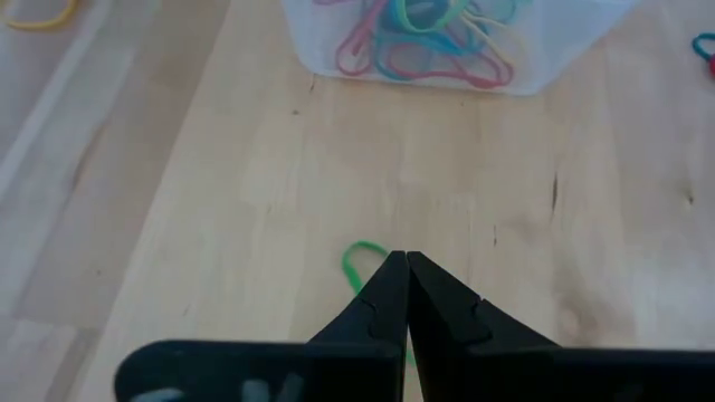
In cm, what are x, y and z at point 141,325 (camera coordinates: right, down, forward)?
(-11.2, 6.1, 18.3)

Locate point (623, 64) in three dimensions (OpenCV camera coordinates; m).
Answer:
(0.193, -0.104, 0.263)

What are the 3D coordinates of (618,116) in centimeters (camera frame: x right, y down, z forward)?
(17.7, -6.1, 24.6)

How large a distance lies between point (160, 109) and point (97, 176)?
54 mm

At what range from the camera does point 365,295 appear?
7.5cm

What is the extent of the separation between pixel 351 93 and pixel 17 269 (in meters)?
0.21

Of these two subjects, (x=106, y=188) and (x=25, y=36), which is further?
(x=25, y=36)

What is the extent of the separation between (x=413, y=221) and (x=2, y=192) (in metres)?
0.23

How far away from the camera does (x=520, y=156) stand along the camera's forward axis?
23.0 centimetres

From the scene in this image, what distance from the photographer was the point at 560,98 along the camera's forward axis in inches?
9.77

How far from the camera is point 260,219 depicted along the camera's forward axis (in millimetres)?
206

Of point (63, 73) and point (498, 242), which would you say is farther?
point (63, 73)

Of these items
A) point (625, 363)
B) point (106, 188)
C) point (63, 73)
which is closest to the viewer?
point (625, 363)

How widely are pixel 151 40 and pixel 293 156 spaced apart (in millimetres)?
135

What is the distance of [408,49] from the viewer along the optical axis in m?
0.24

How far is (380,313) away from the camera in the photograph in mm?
67

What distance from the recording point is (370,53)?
0.24 m

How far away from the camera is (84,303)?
18.5cm

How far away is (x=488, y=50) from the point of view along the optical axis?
9.74 inches

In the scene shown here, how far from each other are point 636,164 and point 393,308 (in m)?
0.24

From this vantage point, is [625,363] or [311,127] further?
[311,127]

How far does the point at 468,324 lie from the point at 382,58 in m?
0.21

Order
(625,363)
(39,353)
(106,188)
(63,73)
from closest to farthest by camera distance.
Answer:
(625,363) → (39,353) → (106,188) → (63,73)
